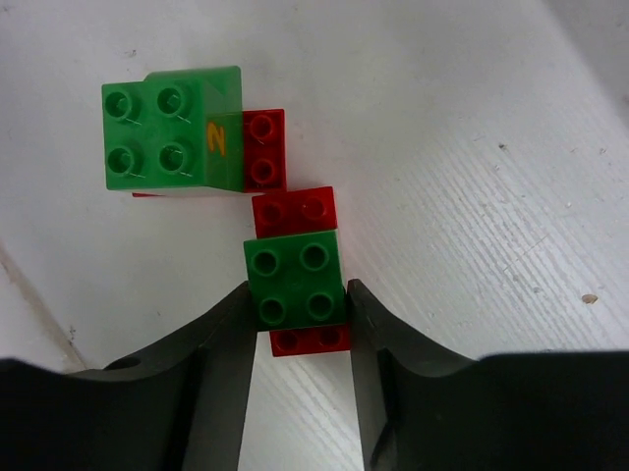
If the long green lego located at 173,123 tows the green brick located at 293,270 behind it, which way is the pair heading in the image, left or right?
left
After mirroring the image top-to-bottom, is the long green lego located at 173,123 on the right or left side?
left
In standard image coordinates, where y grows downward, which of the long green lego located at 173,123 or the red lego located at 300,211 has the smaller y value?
the long green lego
